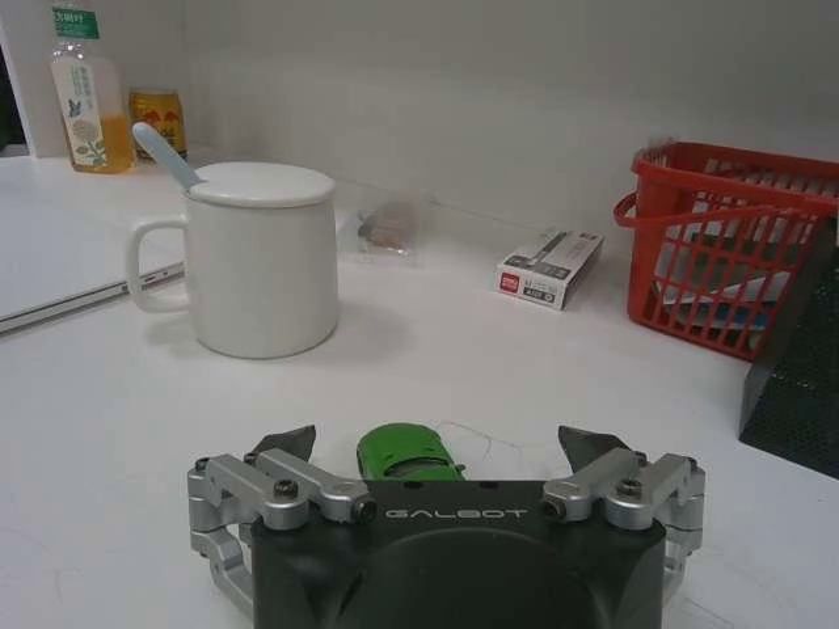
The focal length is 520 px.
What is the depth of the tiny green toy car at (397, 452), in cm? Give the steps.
Actual size ≈ 3.9 cm
Opposite edges: (357, 452), (448, 452)
Size in pixels = 448 − 357 = 91 px
Depth = focal length × actual size ÷ size in pixels = 520 × 3.9 ÷ 91 = 22.3 cm
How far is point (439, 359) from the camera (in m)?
0.318
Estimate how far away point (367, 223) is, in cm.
49.3
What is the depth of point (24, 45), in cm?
61.8
